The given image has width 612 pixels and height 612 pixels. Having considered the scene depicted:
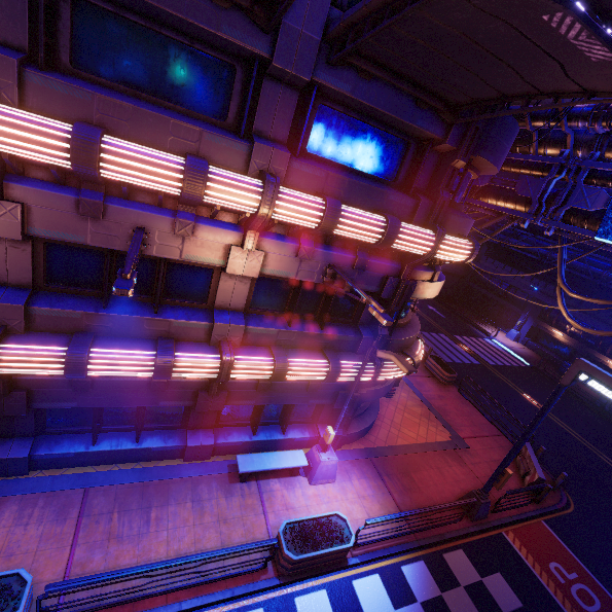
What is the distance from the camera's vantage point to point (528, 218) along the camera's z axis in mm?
13117

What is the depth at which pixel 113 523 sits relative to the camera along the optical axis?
8.98m

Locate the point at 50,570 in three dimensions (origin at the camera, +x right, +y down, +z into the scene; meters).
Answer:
(-5.91, 6.13, 7.76)

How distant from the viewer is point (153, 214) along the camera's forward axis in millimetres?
7429

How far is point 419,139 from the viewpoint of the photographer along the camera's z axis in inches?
363

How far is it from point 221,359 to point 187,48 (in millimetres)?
7085

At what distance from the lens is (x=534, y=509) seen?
45.8 feet

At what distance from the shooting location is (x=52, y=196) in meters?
6.68

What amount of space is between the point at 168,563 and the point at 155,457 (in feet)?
12.8

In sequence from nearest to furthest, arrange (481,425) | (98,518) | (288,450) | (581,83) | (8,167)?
(581,83), (8,167), (98,518), (288,450), (481,425)

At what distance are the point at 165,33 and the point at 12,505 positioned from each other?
1180cm

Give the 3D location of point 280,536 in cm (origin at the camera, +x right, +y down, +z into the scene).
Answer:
(-70, 634, 913)

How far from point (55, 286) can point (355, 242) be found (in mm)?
7667

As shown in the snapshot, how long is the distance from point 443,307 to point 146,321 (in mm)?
37123

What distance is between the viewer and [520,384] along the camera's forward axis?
84.6 ft

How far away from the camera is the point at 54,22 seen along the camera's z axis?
5.92 metres

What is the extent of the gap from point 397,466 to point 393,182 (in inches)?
444

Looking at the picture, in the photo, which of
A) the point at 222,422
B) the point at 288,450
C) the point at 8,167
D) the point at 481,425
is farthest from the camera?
the point at 481,425

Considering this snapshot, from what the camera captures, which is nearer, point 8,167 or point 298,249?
point 8,167

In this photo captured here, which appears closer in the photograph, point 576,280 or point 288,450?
point 288,450

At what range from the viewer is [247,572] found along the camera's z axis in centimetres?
881

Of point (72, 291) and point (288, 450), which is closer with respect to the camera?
point (72, 291)

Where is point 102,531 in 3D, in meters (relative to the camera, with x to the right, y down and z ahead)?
(-5.33, 5.90, 8.74)
